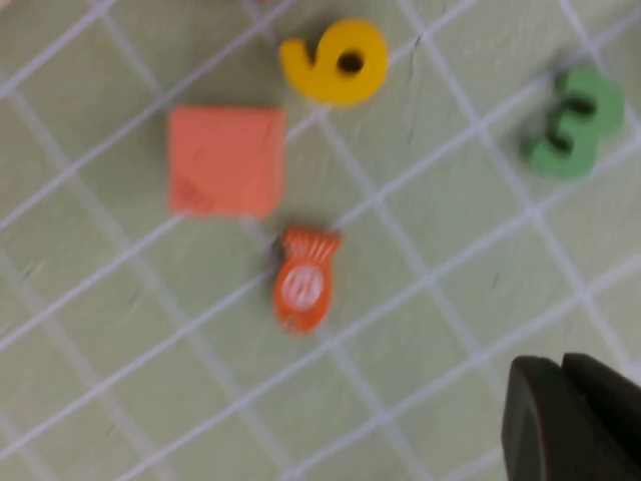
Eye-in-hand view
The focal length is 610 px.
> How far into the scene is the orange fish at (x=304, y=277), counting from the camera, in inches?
9.5 inches
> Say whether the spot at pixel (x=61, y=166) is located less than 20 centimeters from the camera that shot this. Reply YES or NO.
NO
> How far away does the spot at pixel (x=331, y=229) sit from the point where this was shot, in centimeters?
25.2 centimeters
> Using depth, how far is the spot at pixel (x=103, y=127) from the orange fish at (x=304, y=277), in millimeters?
104 millimeters
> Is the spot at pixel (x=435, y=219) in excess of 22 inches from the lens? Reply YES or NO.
NO
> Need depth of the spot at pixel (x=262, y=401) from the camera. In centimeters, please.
26.7 centimeters
